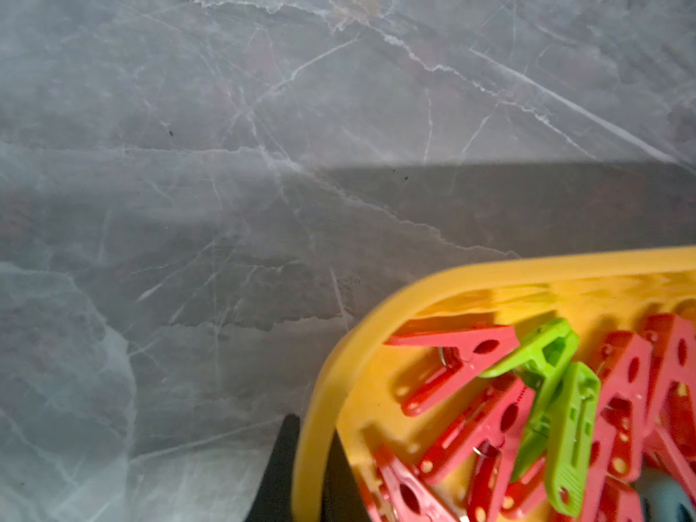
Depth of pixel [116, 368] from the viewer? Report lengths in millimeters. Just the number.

113

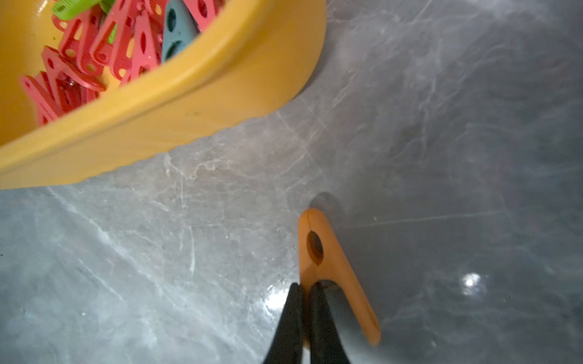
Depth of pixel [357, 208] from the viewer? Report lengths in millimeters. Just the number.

98

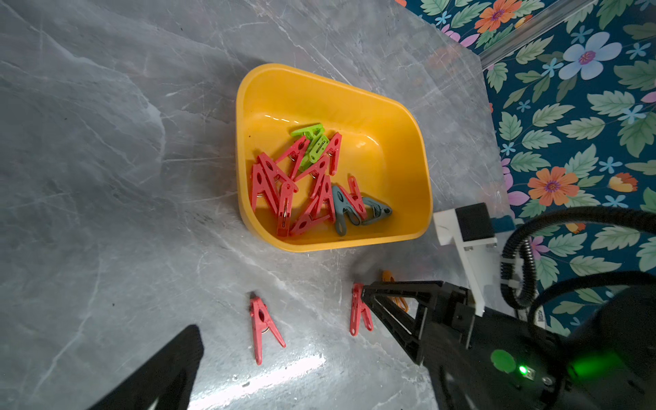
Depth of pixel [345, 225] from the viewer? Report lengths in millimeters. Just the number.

281

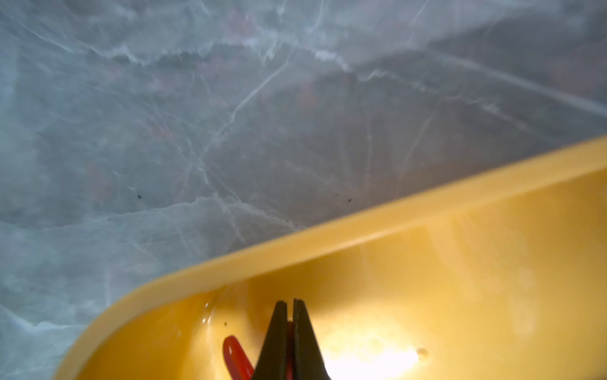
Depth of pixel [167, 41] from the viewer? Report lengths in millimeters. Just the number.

120

